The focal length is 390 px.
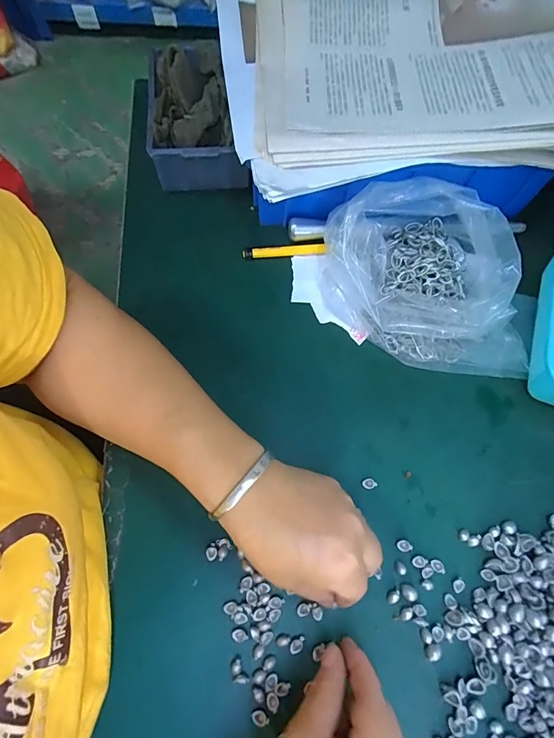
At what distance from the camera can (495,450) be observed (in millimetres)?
333

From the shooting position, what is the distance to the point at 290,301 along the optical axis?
367 millimetres

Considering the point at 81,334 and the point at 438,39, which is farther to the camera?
the point at 438,39

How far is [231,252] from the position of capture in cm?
38.5

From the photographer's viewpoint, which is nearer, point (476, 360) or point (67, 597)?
point (67, 597)

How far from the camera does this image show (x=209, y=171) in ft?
1.244

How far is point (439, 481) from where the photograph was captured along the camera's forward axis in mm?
322

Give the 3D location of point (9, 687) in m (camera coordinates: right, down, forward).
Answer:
(-0.122, 0.145, 0.179)

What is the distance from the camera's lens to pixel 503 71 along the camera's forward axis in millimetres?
309

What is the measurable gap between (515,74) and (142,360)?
355 millimetres

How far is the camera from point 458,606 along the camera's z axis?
0.944ft

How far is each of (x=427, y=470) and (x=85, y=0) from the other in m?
2.213

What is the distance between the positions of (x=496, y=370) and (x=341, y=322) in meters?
0.144

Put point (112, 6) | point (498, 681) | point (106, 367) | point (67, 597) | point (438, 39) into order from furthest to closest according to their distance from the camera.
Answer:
1. point (112, 6)
2. point (438, 39)
3. point (498, 681)
4. point (106, 367)
5. point (67, 597)

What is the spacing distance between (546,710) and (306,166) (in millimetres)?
412

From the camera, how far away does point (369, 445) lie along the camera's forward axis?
0.326m

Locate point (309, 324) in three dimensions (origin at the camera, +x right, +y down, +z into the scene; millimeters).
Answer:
(30, -41, 363)

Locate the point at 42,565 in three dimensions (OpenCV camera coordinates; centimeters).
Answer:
(-11.3, 9.5, 19.0)

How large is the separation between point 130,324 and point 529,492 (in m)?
0.340

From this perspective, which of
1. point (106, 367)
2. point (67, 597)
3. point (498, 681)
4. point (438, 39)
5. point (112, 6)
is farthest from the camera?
point (112, 6)

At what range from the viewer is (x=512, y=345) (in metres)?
0.351

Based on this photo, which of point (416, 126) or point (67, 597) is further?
point (416, 126)

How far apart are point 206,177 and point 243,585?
363mm
